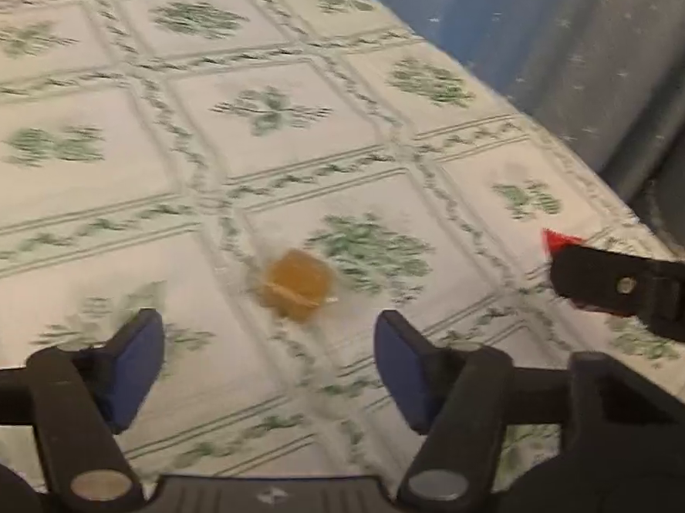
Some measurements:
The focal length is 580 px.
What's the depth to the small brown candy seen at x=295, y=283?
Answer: 19.3 cm
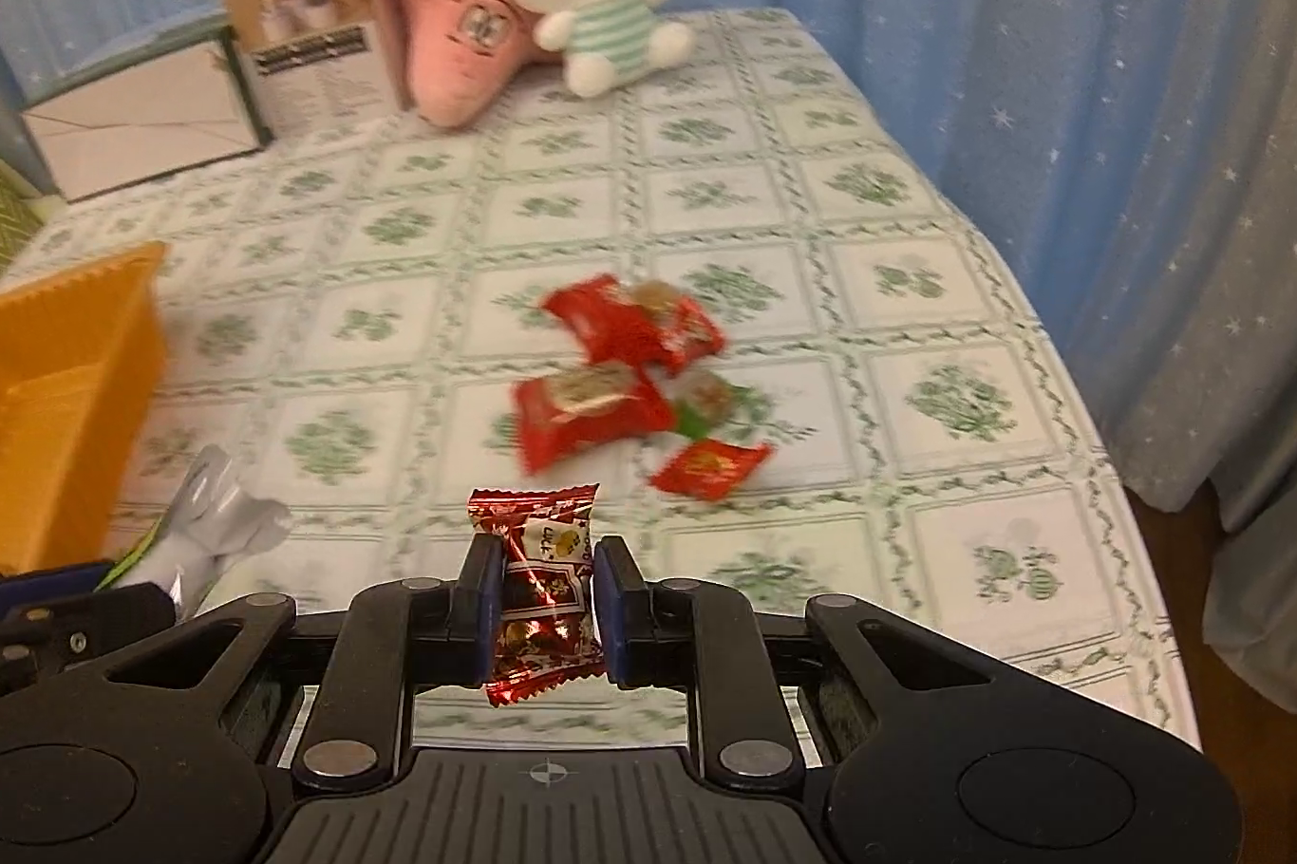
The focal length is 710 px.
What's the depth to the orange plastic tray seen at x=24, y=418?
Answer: 41.0 cm
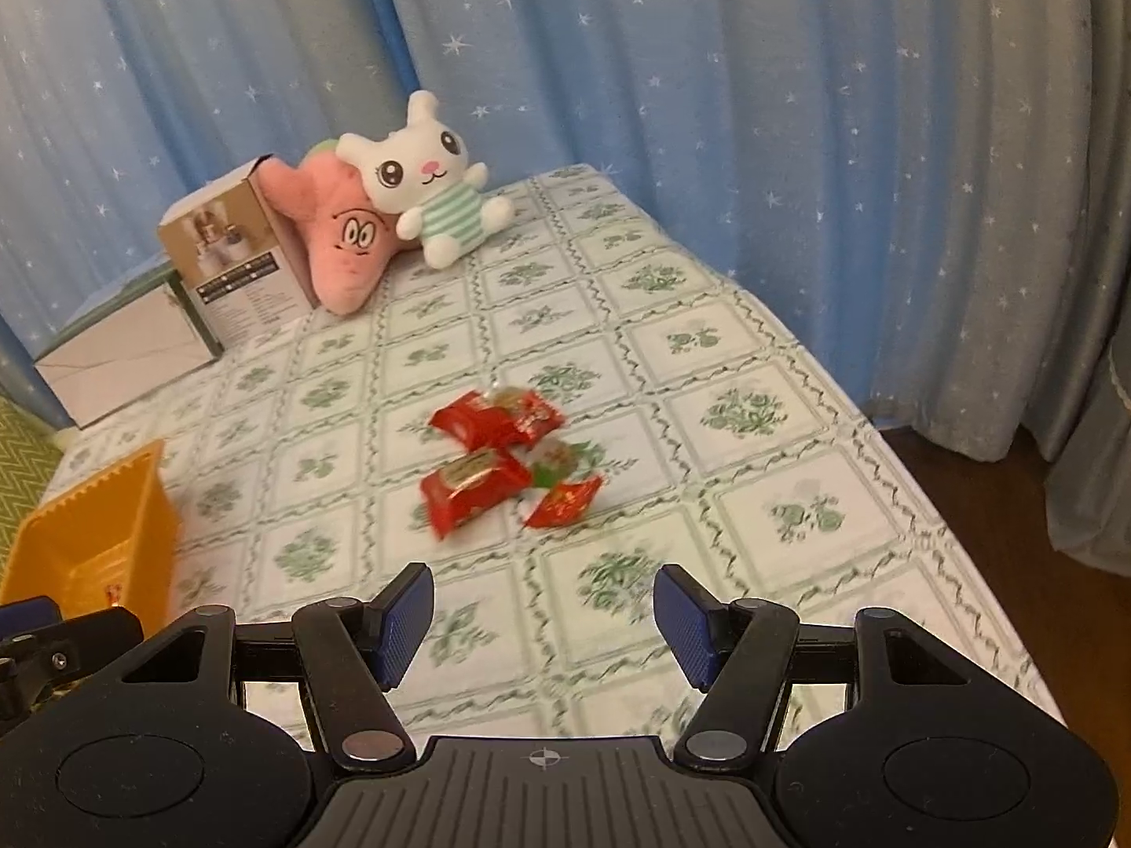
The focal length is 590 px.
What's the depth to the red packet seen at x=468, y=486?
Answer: 34.6 cm
